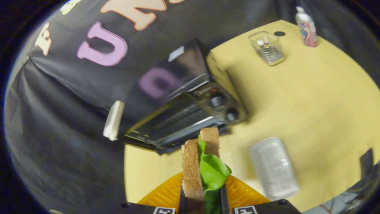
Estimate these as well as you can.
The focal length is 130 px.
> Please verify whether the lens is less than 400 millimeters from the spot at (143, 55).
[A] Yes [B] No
B
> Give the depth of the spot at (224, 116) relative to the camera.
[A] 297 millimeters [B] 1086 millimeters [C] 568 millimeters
A
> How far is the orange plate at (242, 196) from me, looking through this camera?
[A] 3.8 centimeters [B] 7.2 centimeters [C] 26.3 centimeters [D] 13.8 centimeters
B
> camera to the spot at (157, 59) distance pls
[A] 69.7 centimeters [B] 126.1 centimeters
A
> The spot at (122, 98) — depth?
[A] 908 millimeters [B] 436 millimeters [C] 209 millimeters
A
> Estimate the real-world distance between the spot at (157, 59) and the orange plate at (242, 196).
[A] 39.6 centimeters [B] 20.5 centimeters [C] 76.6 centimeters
C
